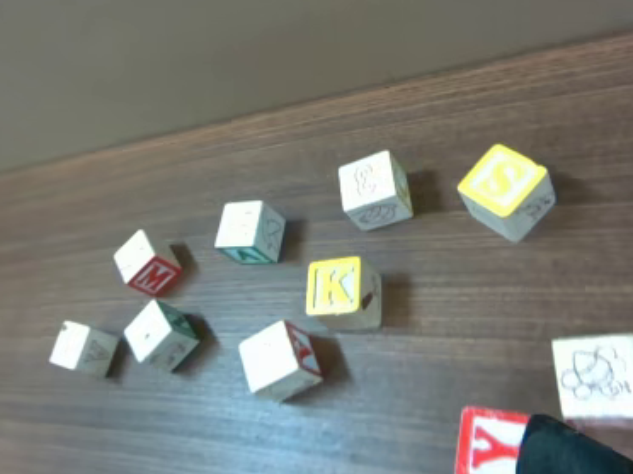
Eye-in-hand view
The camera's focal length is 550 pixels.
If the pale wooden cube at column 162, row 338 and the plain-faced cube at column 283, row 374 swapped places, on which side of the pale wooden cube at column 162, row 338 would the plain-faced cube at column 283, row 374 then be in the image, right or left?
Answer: Left
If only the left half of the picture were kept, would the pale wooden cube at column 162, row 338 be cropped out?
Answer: No
